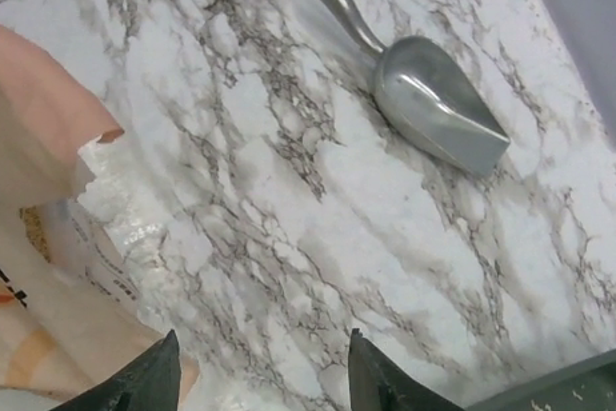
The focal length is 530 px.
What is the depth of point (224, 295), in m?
0.42
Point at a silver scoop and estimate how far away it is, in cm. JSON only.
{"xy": [422, 91], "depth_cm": 46.3}
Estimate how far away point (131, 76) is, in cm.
42.6
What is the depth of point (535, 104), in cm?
52.5
